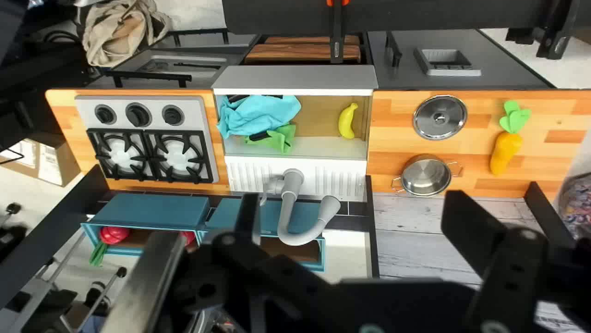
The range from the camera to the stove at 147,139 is 826 millimeters.
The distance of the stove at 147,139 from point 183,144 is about 96 millimeters.
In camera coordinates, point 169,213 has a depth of 834 millimeters.
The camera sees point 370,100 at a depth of 705 millimeters.
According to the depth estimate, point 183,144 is 808 millimeters from the camera.
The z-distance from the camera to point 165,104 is 765 millimeters.
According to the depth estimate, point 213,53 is 1054 millimeters from the camera.
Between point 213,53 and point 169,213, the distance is 519 millimeters.
